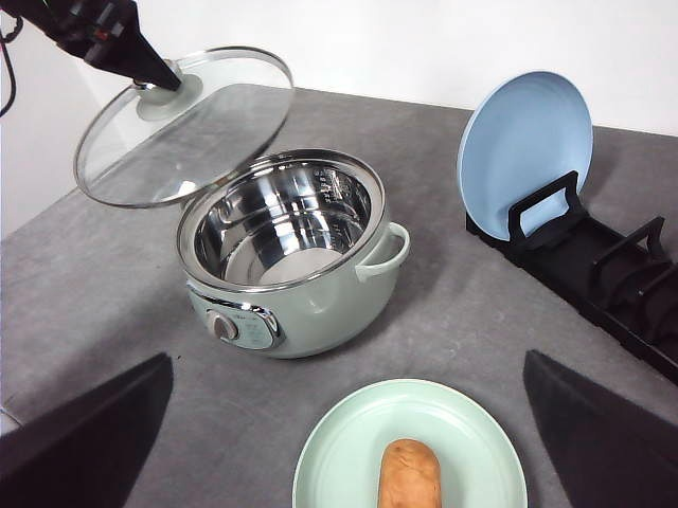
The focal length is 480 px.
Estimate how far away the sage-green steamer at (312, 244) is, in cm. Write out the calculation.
Actual size ≈ 22.9 cm
Edge pixels: (194, 306), (386, 206)
Size in pixels = sqrt((386 - 194)^2 + (306 - 206)^2) = 216 px
Distance = focal length * actual size / size in pixels = 480 * 22.9 / 216 = 50.9 cm
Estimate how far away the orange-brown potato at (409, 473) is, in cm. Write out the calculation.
Actual size ≈ 5.0 cm
Edge pixels: (380, 473), (440, 473)
Size in pixels = 440 - 380 = 60 px
Distance = focal length * actual size / size in pixels = 480 * 5.0 / 60 = 40.0 cm
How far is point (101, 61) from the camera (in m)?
0.46
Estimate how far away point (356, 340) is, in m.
0.56
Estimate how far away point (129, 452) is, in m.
0.09
